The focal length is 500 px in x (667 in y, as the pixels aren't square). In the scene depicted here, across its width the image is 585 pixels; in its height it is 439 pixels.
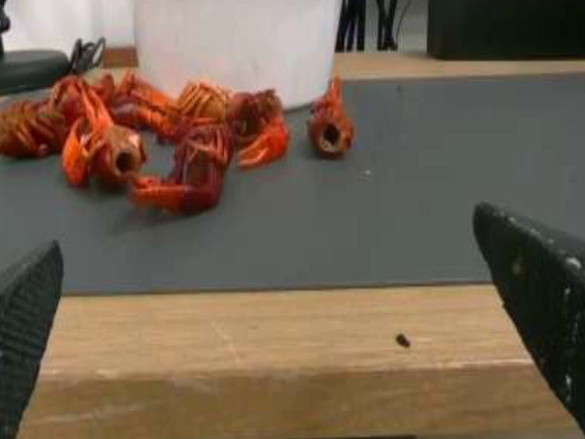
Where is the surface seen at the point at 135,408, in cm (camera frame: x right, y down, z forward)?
(-5.1, 4.7, 16.0)

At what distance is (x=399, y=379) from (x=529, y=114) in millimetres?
340

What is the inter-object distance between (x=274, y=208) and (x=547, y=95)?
0.372 meters

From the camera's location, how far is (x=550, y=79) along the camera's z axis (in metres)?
0.585

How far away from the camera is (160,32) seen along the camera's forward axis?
414 millimetres

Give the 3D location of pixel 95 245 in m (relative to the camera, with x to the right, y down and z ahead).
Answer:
(-0.094, 0.010, 0.228)

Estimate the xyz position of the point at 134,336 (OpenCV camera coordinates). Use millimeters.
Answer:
(-56, 31, 172)

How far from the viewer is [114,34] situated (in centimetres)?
71.5

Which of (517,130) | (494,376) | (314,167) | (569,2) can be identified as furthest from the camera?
(569,2)

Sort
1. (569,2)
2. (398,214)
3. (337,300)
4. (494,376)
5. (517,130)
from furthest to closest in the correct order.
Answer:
(569,2)
(517,130)
(398,214)
(337,300)
(494,376)

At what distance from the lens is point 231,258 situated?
0.219 meters

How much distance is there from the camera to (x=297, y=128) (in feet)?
1.319

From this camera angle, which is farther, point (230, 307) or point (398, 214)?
point (398, 214)

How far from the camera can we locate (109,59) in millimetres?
715

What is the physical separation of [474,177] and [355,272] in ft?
0.446

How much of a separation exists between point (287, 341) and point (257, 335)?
0.011 metres

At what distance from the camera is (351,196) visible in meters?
0.282

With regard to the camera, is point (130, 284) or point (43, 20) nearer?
point (130, 284)

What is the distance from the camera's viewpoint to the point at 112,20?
2.322ft

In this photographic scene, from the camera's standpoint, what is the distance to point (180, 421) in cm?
16.2

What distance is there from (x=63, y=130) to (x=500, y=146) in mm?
310

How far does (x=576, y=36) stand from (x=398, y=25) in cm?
219.4
